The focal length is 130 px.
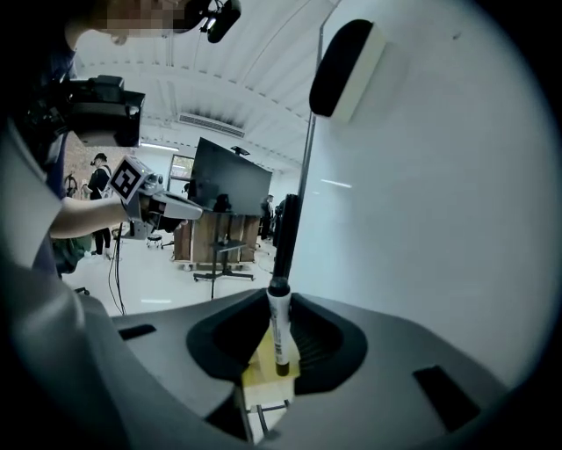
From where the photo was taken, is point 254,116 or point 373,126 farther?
point 254,116

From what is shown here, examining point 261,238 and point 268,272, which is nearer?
point 268,272

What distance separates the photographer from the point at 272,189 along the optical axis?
455.9 centimetres

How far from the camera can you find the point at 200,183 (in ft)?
3.748

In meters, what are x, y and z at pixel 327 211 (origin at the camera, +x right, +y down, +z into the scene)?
(0.044, -0.010, 0.123)

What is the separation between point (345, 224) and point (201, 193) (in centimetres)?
140.3

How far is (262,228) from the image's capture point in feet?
13.479

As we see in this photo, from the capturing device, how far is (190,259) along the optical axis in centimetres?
180.1

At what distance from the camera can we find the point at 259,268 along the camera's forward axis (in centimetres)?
246.3

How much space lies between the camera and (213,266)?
64.40 inches

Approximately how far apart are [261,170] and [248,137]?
2087 mm

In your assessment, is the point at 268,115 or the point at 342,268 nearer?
the point at 342,268

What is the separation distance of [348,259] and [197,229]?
6.874 feet

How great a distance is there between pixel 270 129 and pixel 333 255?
11.134ft

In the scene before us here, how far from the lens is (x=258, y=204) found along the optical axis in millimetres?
2001

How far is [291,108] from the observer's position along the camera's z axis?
193.6 centimetres

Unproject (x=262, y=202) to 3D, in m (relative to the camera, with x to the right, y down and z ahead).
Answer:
(-0.312, -0.307, 2.058)
